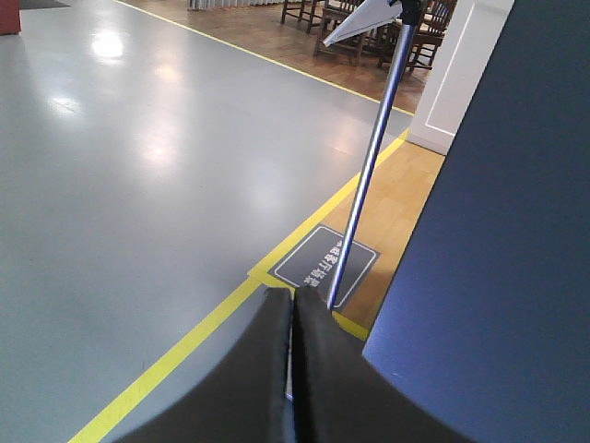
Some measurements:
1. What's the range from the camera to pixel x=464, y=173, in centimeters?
54.3 centimeters
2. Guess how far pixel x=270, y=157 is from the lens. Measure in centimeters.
250.8 centimeters
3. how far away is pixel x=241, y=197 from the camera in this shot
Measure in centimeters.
210.2 centimeters
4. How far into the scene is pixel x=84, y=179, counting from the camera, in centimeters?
198.0 centimeters
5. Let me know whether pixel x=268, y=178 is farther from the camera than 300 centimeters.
no
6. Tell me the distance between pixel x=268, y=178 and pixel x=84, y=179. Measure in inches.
32.9 inches
